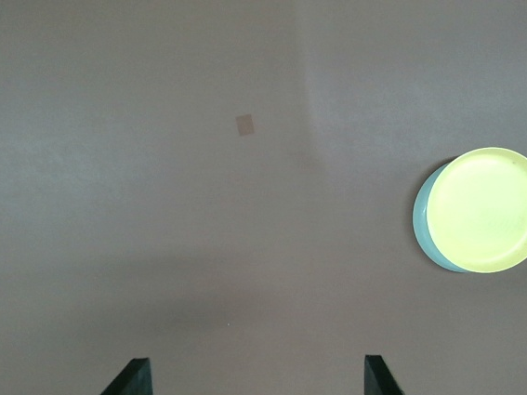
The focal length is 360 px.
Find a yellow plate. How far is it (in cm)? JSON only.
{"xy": [489, 206], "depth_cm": 53.8}
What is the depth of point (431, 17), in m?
0.53
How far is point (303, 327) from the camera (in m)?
0.58
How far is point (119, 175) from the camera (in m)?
0.56
